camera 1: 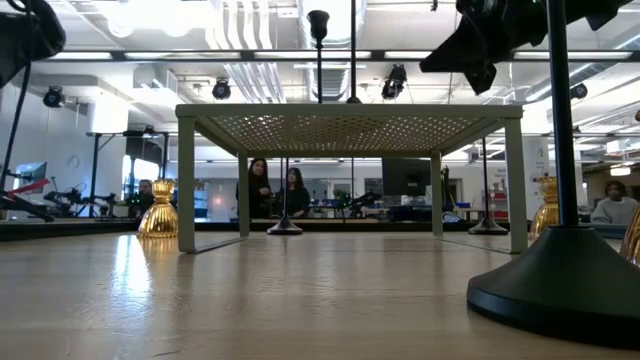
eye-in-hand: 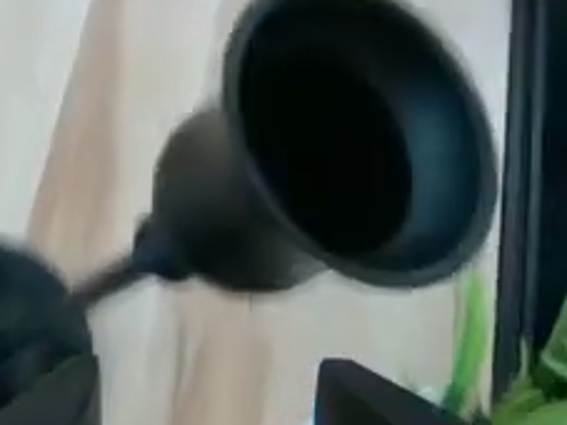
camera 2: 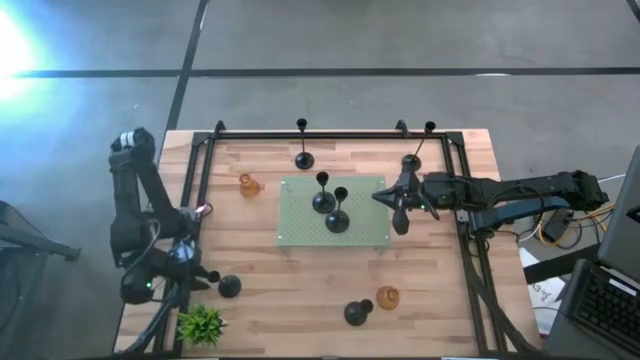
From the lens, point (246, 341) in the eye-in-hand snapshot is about 312 millimetres away.
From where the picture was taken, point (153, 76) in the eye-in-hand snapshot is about 313 millimetres away.
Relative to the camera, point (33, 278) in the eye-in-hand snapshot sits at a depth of 251 millimetres.
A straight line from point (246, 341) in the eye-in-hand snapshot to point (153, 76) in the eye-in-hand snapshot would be 108 millimetres long.
